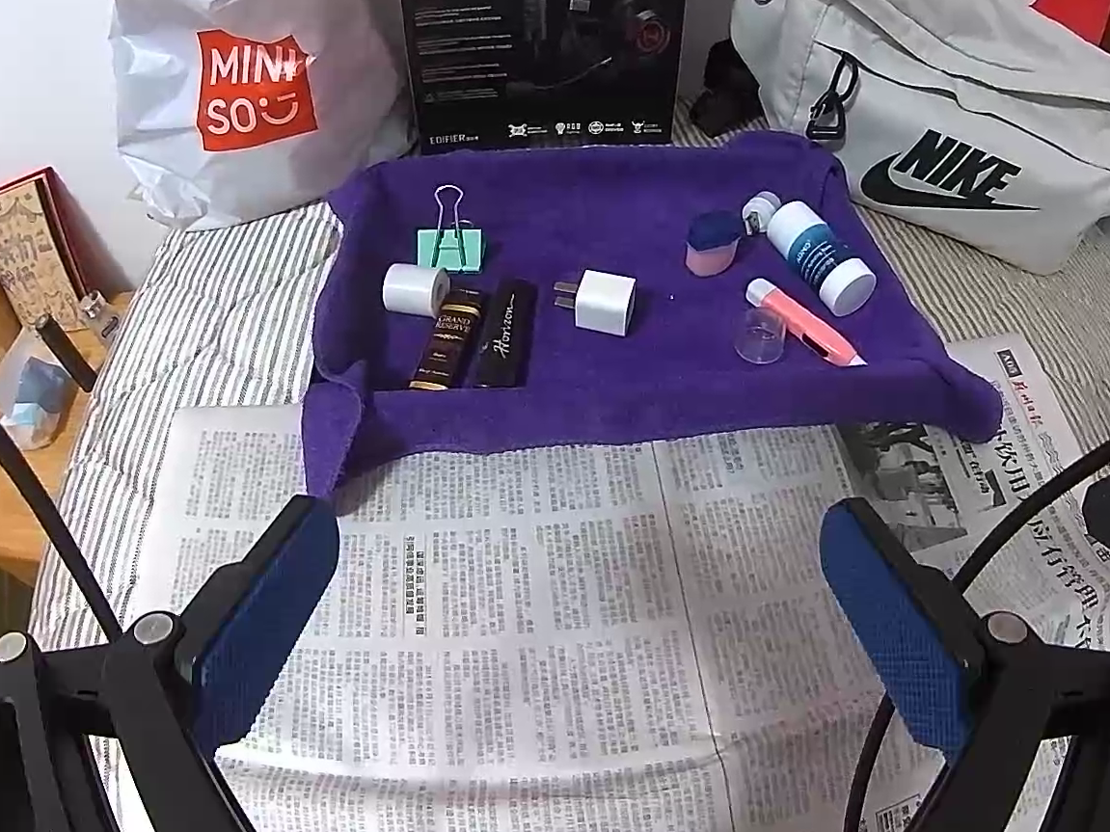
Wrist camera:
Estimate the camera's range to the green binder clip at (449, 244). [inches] 14.2 inches
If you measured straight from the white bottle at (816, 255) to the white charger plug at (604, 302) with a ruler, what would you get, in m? 0.135 meters
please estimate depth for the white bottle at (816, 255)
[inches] 13.2 inches
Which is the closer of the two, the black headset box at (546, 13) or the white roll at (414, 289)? The white roll
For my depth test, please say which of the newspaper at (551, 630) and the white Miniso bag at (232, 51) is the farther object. The white Miniso bag
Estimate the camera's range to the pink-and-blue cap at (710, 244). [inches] 13.4 inches
